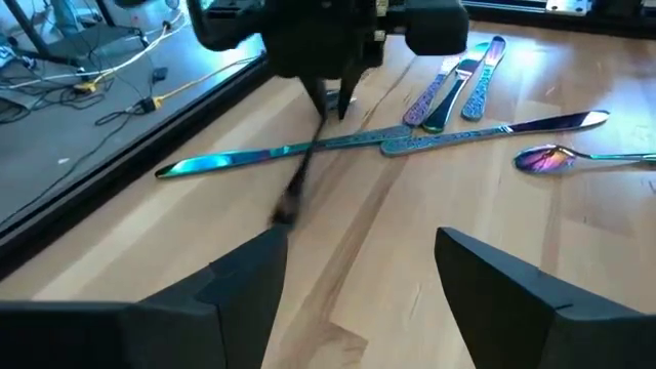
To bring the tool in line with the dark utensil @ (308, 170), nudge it left.
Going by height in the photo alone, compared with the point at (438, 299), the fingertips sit higher.
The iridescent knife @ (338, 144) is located 20.5 centimeters from the end effector's fingertips.
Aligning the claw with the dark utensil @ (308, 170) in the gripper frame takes 3.1 centimeters left and 2.9 centimeters down.
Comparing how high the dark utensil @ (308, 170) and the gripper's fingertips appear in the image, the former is higher.
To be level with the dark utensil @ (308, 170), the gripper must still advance 17.7 centimeters.
